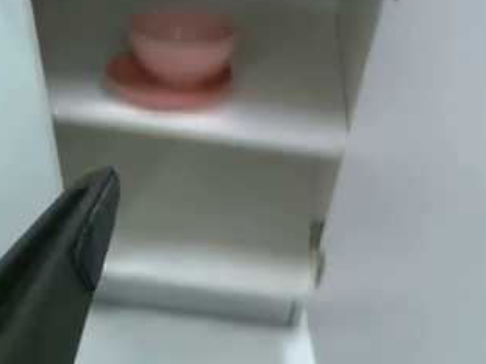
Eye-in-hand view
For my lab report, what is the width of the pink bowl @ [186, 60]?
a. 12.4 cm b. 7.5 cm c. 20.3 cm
a.
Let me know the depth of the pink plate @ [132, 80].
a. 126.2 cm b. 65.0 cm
b.
